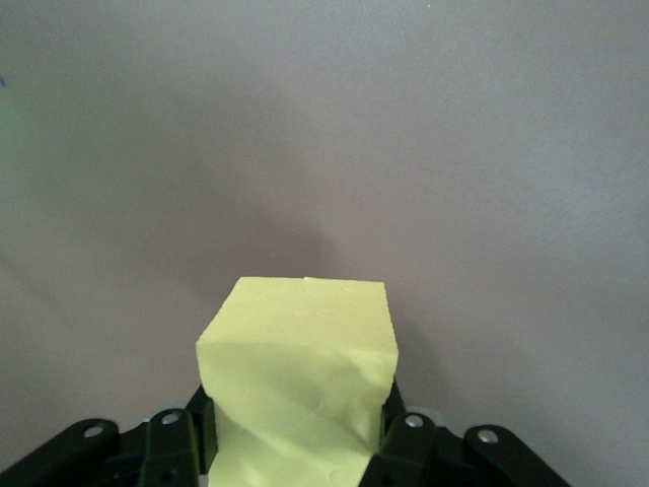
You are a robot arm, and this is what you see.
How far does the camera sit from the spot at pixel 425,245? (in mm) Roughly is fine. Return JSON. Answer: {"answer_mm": 242}
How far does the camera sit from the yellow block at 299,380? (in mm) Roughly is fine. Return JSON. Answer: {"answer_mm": 120}
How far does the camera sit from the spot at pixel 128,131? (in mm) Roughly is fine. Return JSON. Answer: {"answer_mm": 261}
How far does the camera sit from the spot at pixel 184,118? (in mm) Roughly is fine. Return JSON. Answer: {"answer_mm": 252}
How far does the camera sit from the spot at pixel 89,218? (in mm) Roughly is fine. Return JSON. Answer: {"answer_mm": 280}
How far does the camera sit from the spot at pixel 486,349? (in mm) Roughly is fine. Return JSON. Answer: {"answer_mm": 248}
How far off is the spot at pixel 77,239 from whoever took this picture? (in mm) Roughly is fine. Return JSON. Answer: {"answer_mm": 285}
